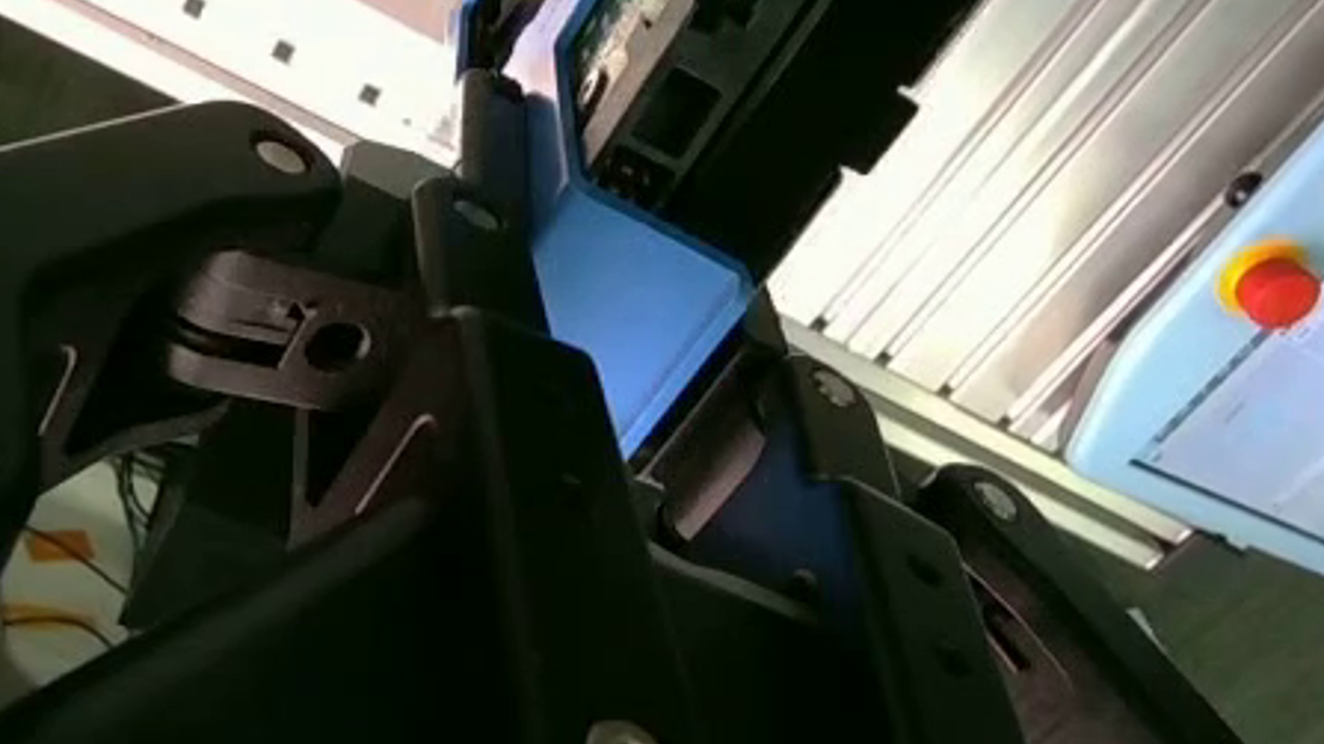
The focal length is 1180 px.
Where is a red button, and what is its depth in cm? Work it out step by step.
Pixel: (1275, 291)
Endpoints: (1250, 317), (1303, 265)
Span in the image = √((1303 − 1250)² + (317 − 265)²) = 74 px
Real span ≈ 2.9 cm
Distance from the camera = focal length × real span ÷ span in the image = 1180 × 2.9 ÷ 74 = 46.2 cm
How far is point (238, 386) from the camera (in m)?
0.114
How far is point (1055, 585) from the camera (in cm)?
11.3
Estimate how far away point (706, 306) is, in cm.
13.9
